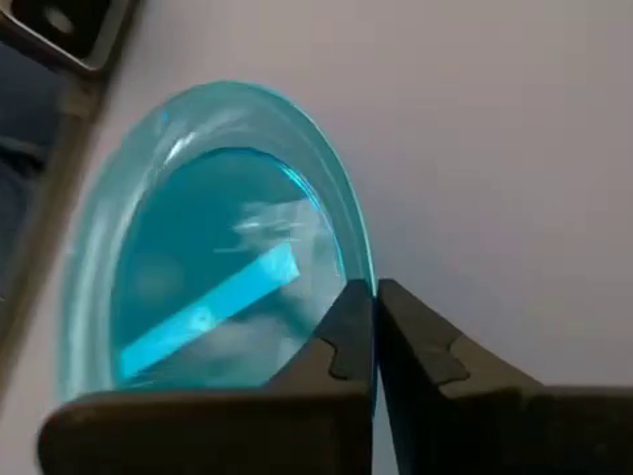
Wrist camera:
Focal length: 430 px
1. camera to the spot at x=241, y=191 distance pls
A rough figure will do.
approx. 15 cm
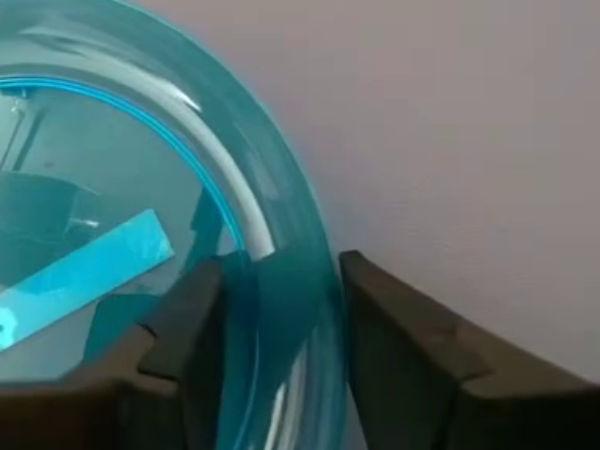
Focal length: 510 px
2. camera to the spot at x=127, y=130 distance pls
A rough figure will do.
approx. 12 cm
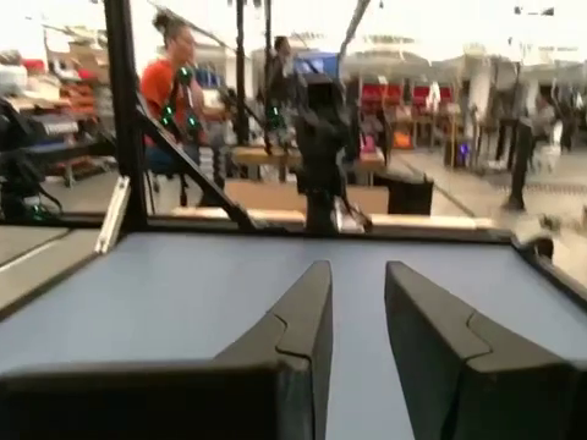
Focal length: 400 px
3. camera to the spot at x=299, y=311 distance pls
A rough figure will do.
approx. 7 cm
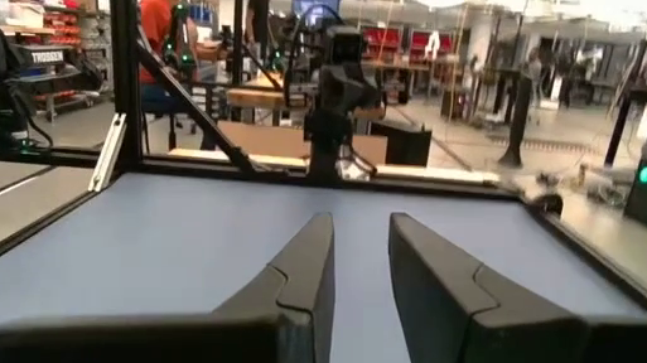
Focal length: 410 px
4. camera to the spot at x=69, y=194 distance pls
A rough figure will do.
approx. 63 cm
